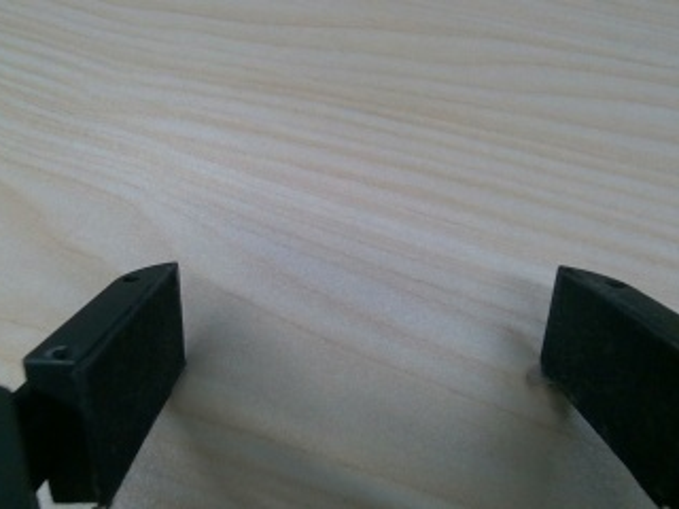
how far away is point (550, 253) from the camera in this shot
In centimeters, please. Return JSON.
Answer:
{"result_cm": 11.7}
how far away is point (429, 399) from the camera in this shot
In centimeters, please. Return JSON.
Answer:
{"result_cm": 9.7}
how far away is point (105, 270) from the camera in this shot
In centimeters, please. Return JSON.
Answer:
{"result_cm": 10.9}
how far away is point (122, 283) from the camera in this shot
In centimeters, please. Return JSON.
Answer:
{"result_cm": 7.6}
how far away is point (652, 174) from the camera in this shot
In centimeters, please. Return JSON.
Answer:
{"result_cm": 13.0}
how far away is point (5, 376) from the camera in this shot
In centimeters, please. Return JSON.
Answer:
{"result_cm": 9.5}
